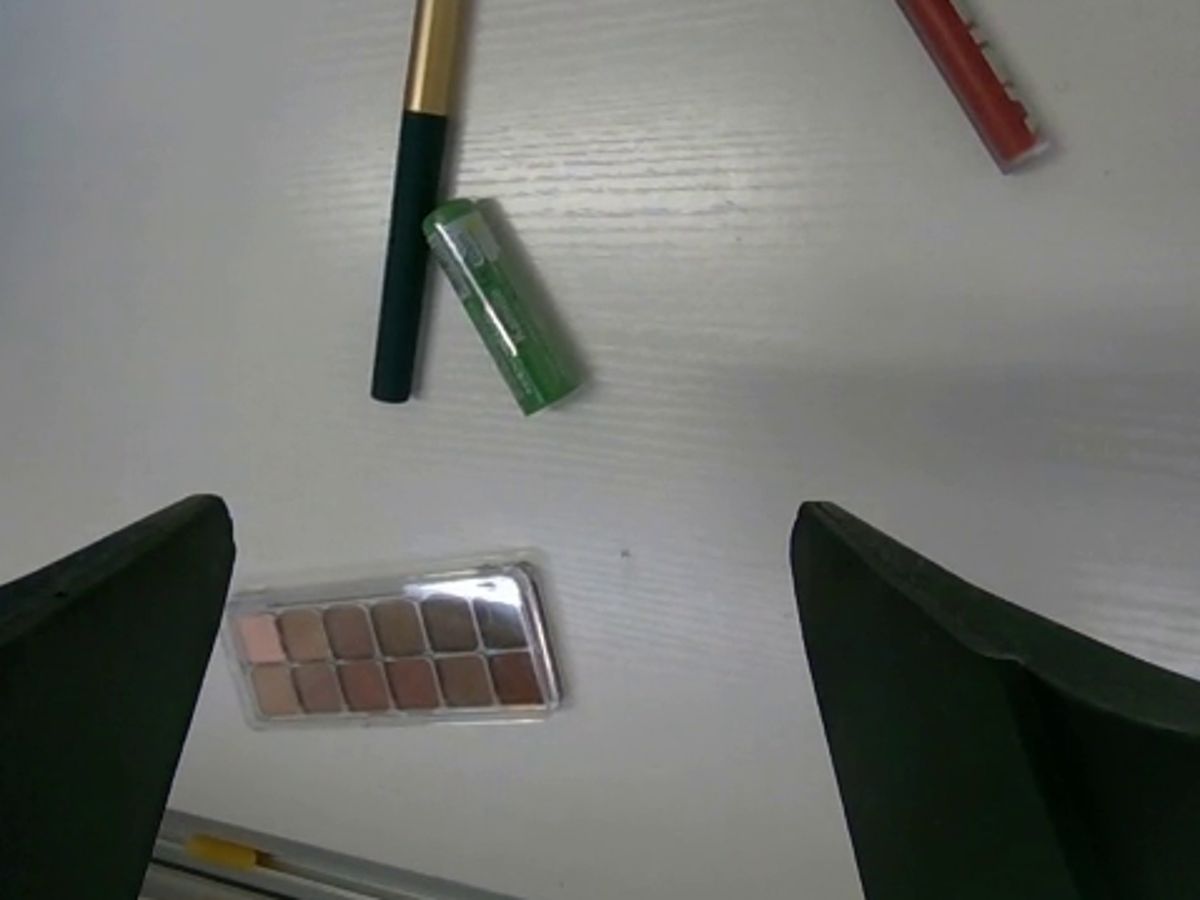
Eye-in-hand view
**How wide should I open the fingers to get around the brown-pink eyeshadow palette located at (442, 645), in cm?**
5 cm

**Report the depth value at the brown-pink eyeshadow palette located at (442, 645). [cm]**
34 cm

